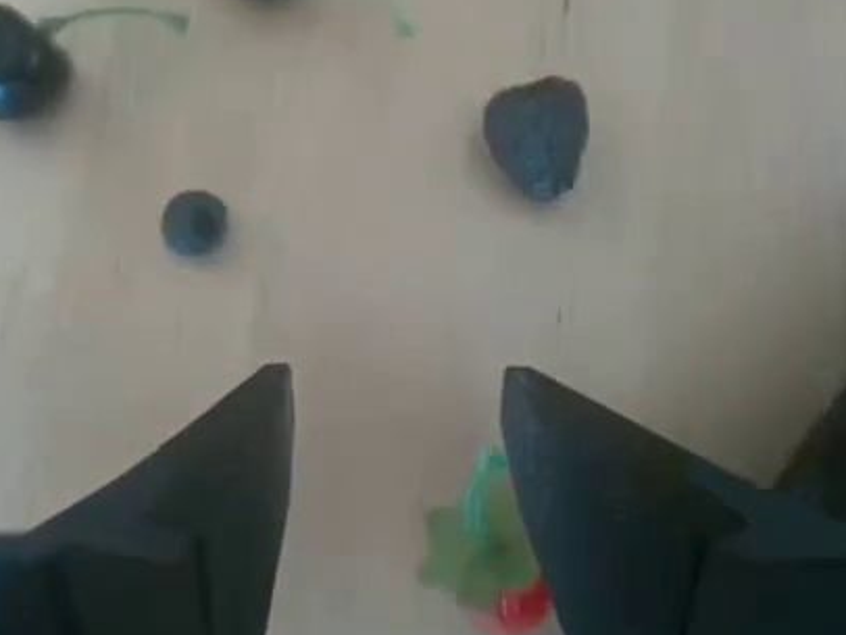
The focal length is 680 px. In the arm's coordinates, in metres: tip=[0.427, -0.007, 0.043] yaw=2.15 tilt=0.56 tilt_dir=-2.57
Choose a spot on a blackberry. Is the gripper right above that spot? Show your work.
Blackberry: pixel (536, 136)
Spot straight below the gripper: (369, 419)
Offset right in the image ≈ 0.036 m
Offset up in the image ≈ 0.061 m
Image right, in the arm's axes = (cos(yaw), sin(yaw)) = (cos(2.15), sin(2.15)) = (-0.547, 0.837)
Image up, in the arm's axes = (-sin(yaw), cos(yaw)) = (-0.837, -0.547)
Move = offset right · image right + offset up · image up = 0.036 · (-0.547, 0.837) + 0.061 · (-0.837, -0.547) = (-0.071, -0.003) m
New position = tip + move = (0.427, -0.007) + (-0.071, -0.003) = (0.356, -0.010) m
Distance to move = √((-0.071)² + (-0.003)²) = 0.071 m
Lined up (within 0.02 m)? 0.071 ≥ 0.02, so no
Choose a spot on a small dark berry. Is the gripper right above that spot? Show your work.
Small dark berry: pixel (194, 221)
Spot straight below the gripper: (369, 419)
Offset right in the image ≈ -0.040 m
Offset up in the image ≈ 0.044 m
Image right, in the arm's axes = (cos(yaw), sin(yaw)) = (cos(2.15), sin(2.15)) = (-0.547, 0.837)
Image up, in the arm's axes = (-sin(yaw), cos(yaw)) = (-0.837, -0.547)
Move = offset right · image right + offset up · image up = -0.040 · (-0.547, 0.837) + 0.044 · (-0.837, -0.547) = (-0.015, -0.058) m
New position = tip + move = (0.427, -0.007) + (-0.015, -0.058) = (0.412, -0.065) m
Distance to move = √((-0.015)² + (-0.058)²) = 0.060 m
Lined up (within 0.02 m)? 0.060 ≥ 0.02, so no
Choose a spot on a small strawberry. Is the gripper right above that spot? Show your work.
Small strawberry: pixel (484, 563)
Spot straight below the gripper: (369, 419)
Offset right in the image ≈ 0.025 m
Offset up in the image ≈ -0.032 m
Image right, in the arm's axes = (cos(yaw), sin(yaw)) = (cos(2.15), sin(2.15)) = (-0.547, 0.837)
Image up, in the arm's axes = (-sin(yaw), cos(yaw)) = (-0.837, -0.547)
Move = offset right · image right + offset up · image up = 0.025 · (-0.547, 0.837) + (-0.032) · (-0.837, -0.547) = (0.013, 0.038) m
New position = tip + move = (0.427, -0.007) + (0.013, 0.038) = (0.440, 0.031) m
Distance to move = √(0.013² + 0.038²) = 0.040 m
Lined up (within 0.02 m)? 0.040 ≥ 0.02, so no
